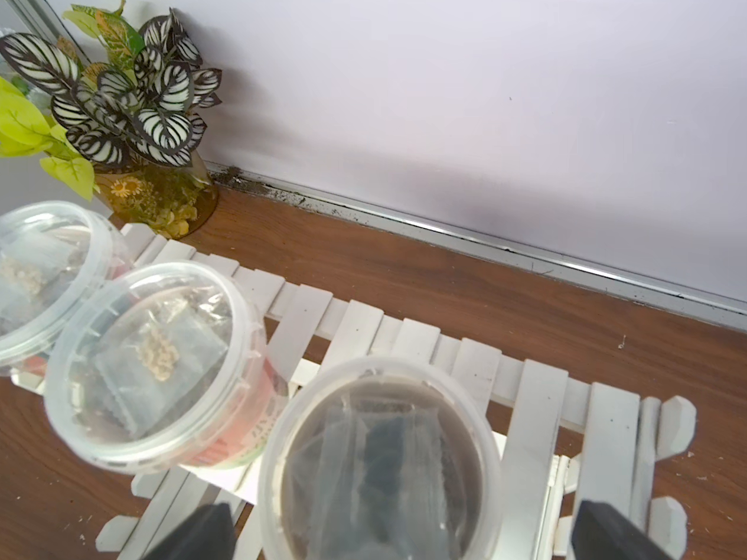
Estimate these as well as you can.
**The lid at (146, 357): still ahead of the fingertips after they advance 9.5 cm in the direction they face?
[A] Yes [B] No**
[B] No

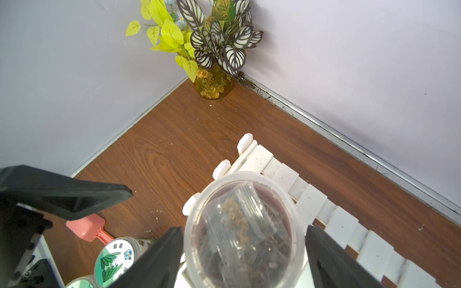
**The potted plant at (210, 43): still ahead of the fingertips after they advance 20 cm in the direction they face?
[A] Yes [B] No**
[A] Yes

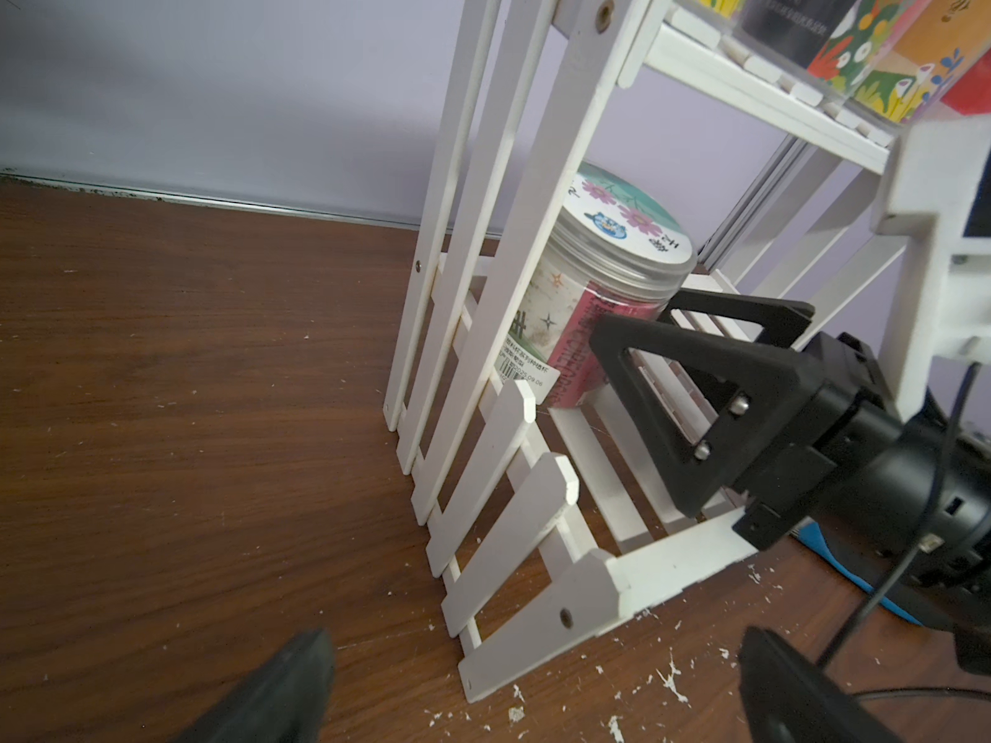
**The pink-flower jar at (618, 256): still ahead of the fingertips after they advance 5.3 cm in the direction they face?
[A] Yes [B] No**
[A] Yes

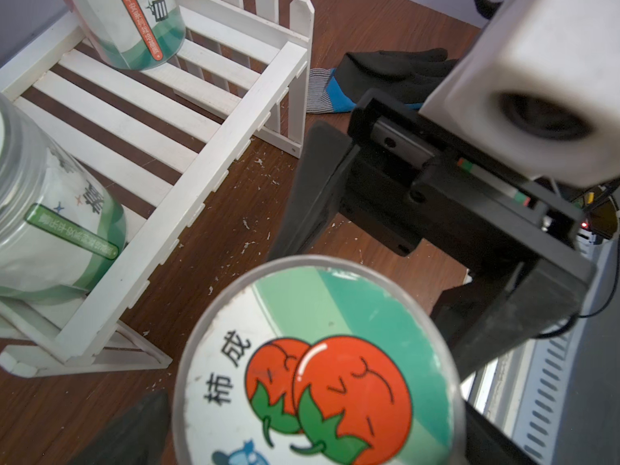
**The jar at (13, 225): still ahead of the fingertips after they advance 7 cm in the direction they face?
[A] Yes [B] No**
[B] No

